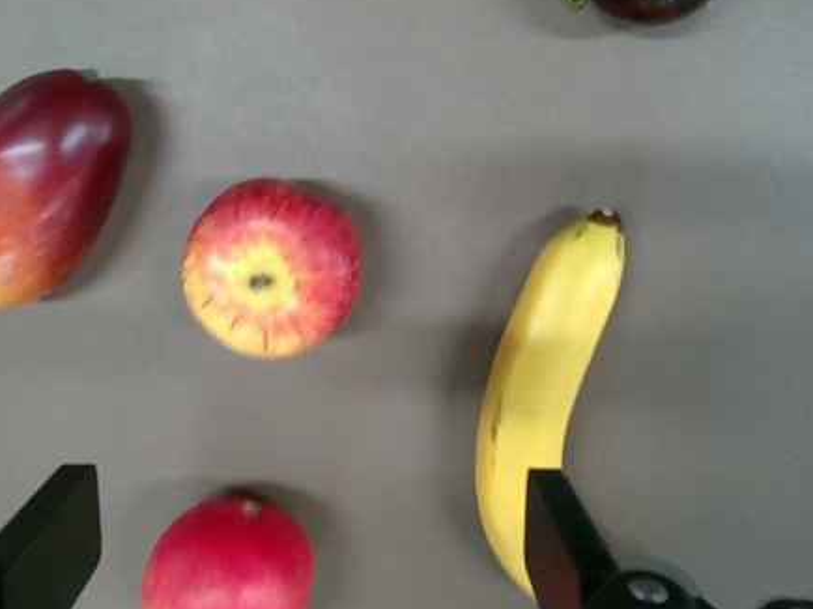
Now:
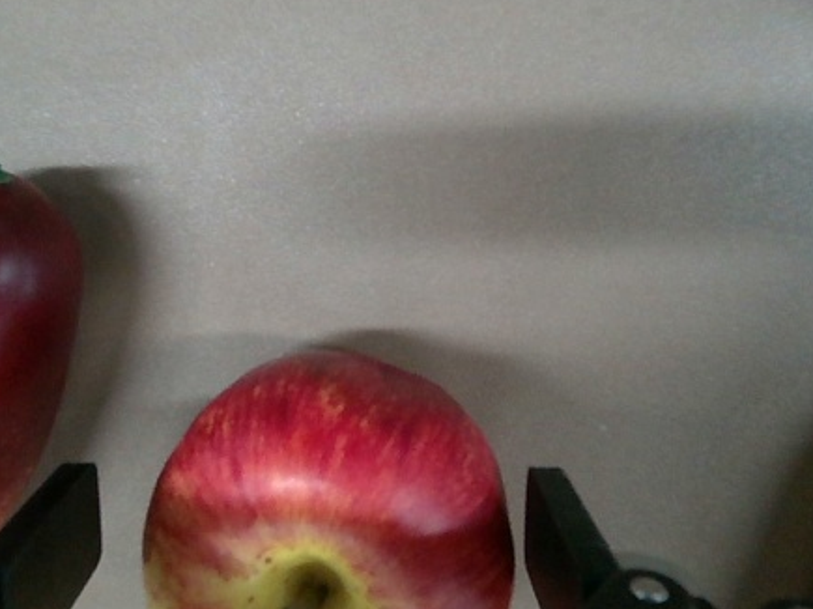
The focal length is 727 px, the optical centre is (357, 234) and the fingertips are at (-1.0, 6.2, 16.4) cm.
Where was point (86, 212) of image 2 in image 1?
[133, 104]
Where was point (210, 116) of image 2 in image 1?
[204, 56]
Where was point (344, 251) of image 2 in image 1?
[273, 134]
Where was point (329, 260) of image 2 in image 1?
[264, 139]
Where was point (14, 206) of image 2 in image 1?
[100, 93]
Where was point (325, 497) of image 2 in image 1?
[274, 227]
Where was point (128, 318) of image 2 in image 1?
[151, 166]
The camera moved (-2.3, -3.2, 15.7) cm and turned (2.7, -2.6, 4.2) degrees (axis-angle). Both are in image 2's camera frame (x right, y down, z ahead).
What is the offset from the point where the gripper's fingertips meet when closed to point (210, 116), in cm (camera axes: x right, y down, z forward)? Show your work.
In image 1: (204, 56)
Lens distortion: small, but the point shifts too little to triangulate reliably
Depth ≈ 18.4 cm
Right of the camera = (x - centre x) * depth / focal length = (210 - 357) * 18.4 / 727 = -3.7 cm
Down from the camera = (y - centre y) * depth / focal length = (116 - 234) * 18.4 / 727 = -3.0 cm
From the fingertips = (right, down, depth) - fingertips = (-3.7, -3.0, 18.4) - (-1.0, 6.2, 16.4) = (-2.7, -9.2, 2.0) cm
Between the fingers? no
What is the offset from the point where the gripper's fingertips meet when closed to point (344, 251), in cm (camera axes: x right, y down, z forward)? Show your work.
In image 1: (273, 134)
Lens distortion: small
Without the rotation = (273, 134) rotated by (-2.7, 2.6, -4.2) degrees = (301, 174)
Shift in y = 174 - 251 = -77 px
Pixels from centre = 174 - 234 = -60 px
Depth = (focal length * move down - pixels from centre * move ahead) / shift = (727 * (-3.2) - (-60) * 15.7) / (-77) = (-2326.4 - (-942)) / (-77) = -1384.4 / (-77) = 18.0 cm
Right of the camera = (x - centre x) * depth / focal length = (344 - 357) * 18.0 / 727 = -0.3 cm
Down from the camera = (y - centre y) * depth / focal length = (251 - 234) * 18.0 / 727 = 0.4 cm
From the fingertips = (right, down, depth) - fingertips = (-0.3, 0.4, 18.0) - (-1.0, 6.2, 16.4) = (0.7, -5.8, 1.6) cm
Between the fingers? no
